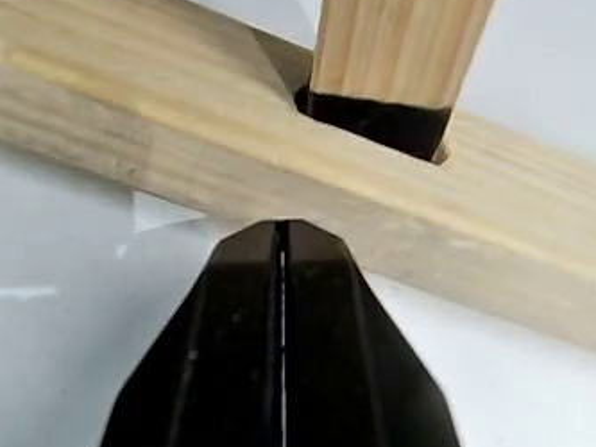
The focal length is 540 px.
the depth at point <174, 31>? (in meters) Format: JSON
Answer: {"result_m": 0.095}
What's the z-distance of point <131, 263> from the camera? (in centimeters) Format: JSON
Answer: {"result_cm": 9.9}
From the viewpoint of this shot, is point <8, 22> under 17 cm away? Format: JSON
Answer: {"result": true}
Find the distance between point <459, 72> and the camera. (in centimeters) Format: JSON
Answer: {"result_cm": 8.7}
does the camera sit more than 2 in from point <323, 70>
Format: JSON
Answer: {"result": true}
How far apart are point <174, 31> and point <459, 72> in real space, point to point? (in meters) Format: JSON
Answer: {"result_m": 0.050}
